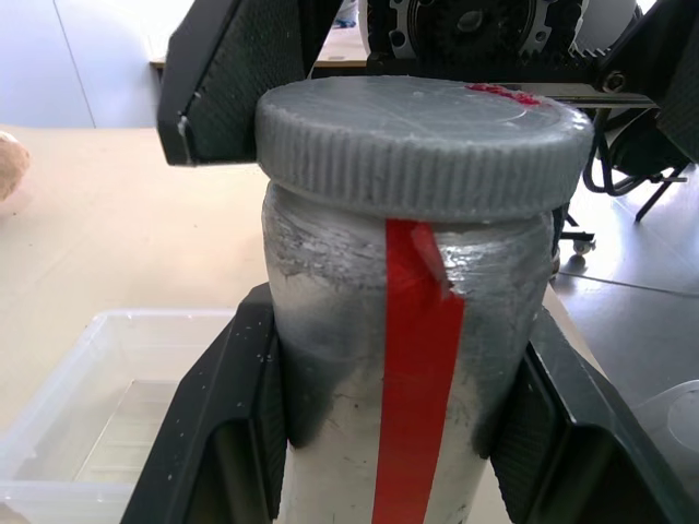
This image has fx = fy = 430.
* **distance camera to point (497, 389):** 6.6cm
* **closer to viewer point (569, 58) vs point (283, 250):** point (283, 250)
* **depth reading for point (267, 478):** 6.5cm
* **point (541, 507) observed depth:** 6.4cm
* **dist point (497, 389) to point (569, 58):** 8.5cm
